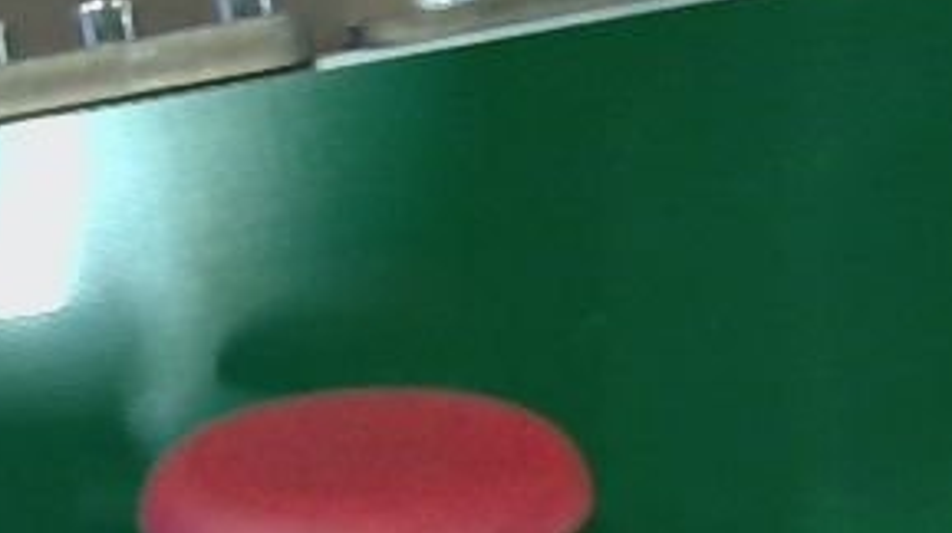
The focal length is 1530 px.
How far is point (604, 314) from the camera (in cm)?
16.2
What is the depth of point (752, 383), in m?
0.163
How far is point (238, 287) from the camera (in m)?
0.162
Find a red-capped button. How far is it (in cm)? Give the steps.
Position in the image: (370, 491)
Endpoints: (142, 502), (589, 484)
Span in the image = sqrt((589 - 142)^2 + (502 - 484)^2) = 447 px
True span ≈ 4.3 cm
Distance = focal length * true span / span in the image = 1530 * 4.3 / 447 = 14.7 cm
